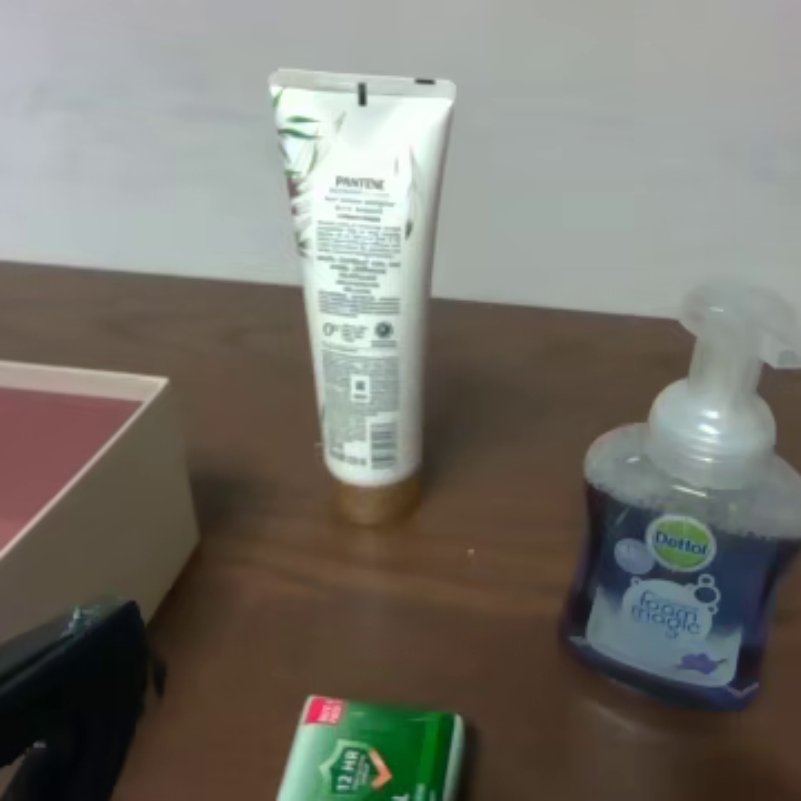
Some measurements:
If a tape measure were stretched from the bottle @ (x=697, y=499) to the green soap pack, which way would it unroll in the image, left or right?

Left

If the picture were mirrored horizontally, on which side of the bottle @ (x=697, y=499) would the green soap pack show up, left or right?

Right

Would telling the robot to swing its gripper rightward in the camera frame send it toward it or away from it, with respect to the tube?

Away from it

